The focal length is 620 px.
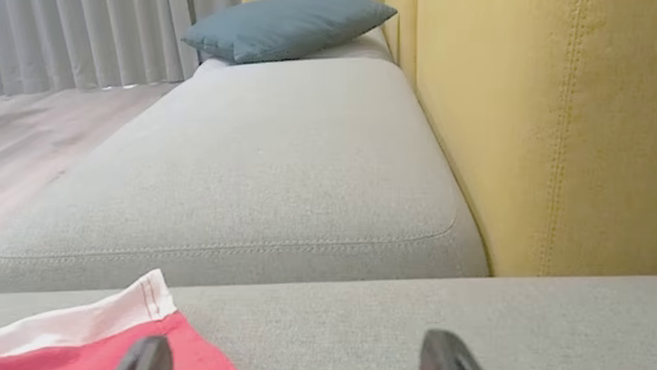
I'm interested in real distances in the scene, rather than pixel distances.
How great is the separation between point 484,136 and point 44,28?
371.9 cm

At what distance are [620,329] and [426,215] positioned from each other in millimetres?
309

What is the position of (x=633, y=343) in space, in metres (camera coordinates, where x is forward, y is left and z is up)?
(0.341, -0.169, -0.087)

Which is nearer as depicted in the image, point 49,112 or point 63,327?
point 63,327

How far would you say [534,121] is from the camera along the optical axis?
21.96 inches

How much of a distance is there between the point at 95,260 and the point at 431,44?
0.80 m

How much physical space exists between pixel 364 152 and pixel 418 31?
0.74 m

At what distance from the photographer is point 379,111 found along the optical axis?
1.05 m

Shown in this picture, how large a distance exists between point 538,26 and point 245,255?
32.6 cm

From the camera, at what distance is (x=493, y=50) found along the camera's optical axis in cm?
69.1

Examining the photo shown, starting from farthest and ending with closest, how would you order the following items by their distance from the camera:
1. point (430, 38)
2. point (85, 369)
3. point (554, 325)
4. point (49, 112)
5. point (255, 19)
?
point (49, 112)
point (255, 19)
point (430, 38)
point (554, 325)
point (85, 369)

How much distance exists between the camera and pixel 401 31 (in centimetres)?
179.9

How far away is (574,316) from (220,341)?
21.6cm

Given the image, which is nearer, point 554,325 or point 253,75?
point 554,325

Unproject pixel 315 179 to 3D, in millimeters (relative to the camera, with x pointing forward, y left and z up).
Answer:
(711, 15, 5)

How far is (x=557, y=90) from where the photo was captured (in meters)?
0.53

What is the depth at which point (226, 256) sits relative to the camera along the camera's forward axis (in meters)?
0.61

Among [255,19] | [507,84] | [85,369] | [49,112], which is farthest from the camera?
[49,112]

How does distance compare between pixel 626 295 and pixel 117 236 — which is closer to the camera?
pixel 626 295

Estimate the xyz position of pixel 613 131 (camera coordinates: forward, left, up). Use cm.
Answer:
(51.1, -22.2, 4.0)

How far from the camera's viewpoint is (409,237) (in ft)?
2.05

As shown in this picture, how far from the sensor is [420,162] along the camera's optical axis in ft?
2.61

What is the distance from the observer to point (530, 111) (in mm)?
560
